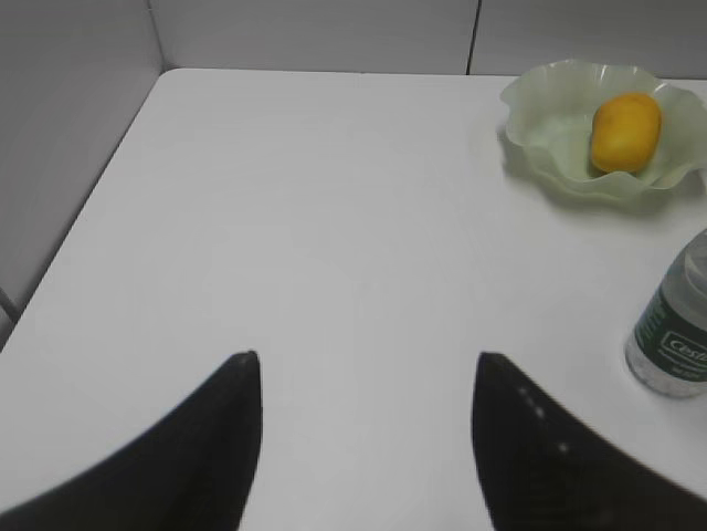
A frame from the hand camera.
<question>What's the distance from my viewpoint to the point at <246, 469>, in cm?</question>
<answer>10.8 cm</answer>
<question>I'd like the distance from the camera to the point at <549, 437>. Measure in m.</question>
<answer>0.083 m</answer>
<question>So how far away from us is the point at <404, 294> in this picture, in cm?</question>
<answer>44.8 cm</answer>
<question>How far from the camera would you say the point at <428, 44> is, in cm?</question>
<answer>67.2 cm</answer>
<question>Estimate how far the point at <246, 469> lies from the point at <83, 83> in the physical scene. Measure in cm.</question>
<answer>51.1 cm</answer>
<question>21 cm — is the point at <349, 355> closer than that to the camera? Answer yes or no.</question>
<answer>no</answer>
